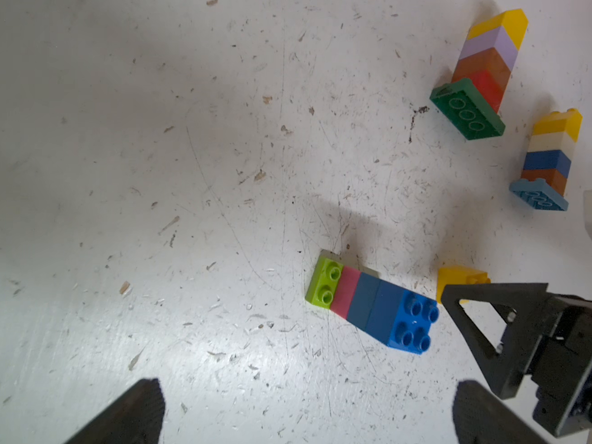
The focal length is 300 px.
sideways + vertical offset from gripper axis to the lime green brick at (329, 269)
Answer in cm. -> Move 1.4 cm to the right and 3.0 cm down.
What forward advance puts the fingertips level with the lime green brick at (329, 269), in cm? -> Looks like 11.0 cm.
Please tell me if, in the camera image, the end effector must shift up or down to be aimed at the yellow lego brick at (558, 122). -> Up, in the image.
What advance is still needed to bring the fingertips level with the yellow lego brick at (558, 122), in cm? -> Close to 27.2 cm.
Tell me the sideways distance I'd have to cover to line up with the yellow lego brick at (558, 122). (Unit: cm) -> About 26.7 cm to the right.
